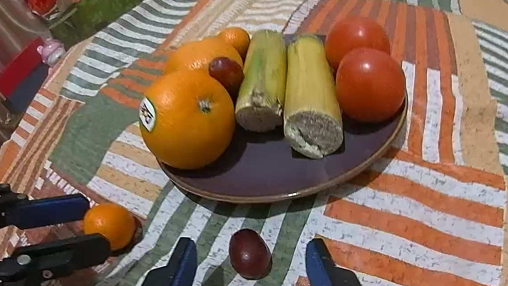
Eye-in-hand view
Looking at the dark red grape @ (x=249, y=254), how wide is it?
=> ~0.020 meters
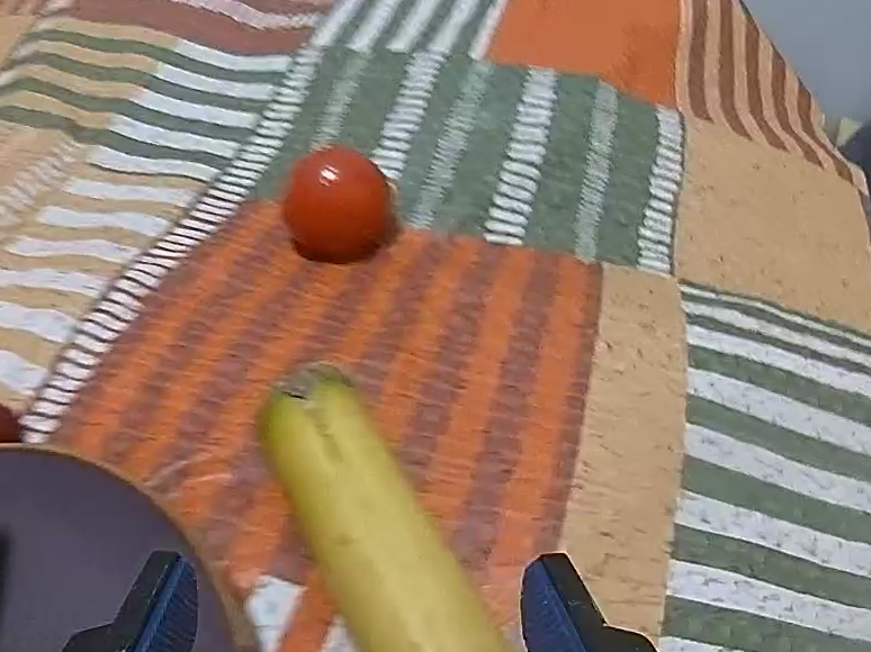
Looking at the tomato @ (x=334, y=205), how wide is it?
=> ~0.047 meters
